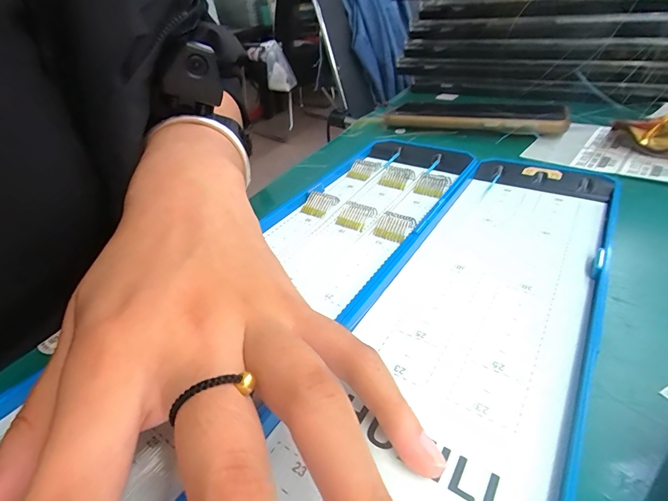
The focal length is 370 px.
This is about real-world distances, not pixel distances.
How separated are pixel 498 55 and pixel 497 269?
405mm

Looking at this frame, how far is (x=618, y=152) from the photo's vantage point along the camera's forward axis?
30.0cm

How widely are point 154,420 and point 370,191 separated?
198 millimetres

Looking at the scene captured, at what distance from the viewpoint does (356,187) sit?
267mm

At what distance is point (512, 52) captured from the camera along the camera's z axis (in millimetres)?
456

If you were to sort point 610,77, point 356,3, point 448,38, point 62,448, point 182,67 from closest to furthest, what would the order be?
point 62,448 → point 182,67 → point 610,77 → point 448,38 → point 356,3

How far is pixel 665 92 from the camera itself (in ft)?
1.280

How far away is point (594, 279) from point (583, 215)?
6.6 cm

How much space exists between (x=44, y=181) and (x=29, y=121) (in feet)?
0.087

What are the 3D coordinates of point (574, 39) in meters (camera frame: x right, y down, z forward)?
(0.281, -0.248, 0.429)

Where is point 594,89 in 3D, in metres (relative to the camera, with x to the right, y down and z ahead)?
(0.302, -0.187, 0.425)

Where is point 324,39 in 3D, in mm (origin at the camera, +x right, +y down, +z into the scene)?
(-20, -436, 756)

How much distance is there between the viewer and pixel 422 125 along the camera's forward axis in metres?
0.363

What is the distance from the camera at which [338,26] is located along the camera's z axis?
77.7cm

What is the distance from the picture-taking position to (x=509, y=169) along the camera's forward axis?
0.864 feet

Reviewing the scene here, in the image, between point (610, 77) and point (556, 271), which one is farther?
point (610, 77)

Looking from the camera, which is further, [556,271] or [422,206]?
[422,206]

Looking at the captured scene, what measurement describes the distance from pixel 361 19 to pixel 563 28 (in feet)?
1.520

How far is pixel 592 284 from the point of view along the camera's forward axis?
0.554ft

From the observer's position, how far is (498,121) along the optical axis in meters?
0.328

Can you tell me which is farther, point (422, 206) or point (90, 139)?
point (422, 206)

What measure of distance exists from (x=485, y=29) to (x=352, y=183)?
339 millimetres

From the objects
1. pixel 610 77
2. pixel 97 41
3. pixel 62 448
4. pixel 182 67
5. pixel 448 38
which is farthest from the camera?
pixel 448 38
